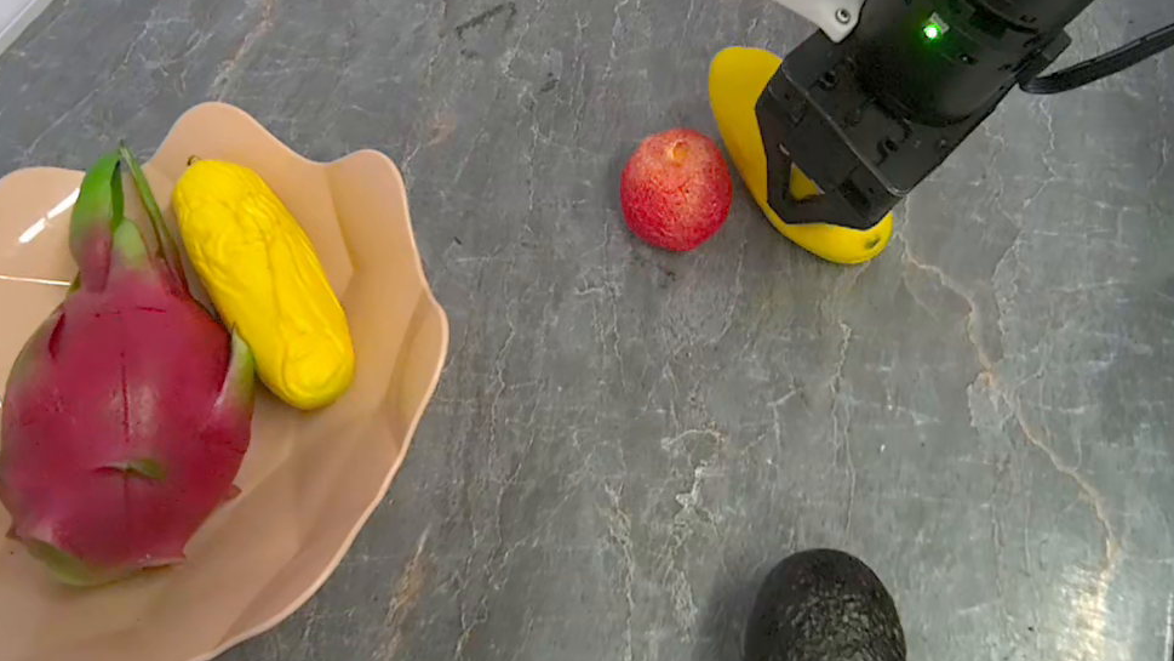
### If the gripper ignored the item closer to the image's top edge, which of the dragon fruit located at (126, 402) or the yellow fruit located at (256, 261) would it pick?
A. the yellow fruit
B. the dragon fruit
B.

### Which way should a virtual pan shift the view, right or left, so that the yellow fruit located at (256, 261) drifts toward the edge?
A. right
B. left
A.

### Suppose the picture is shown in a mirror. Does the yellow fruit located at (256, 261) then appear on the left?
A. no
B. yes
A.

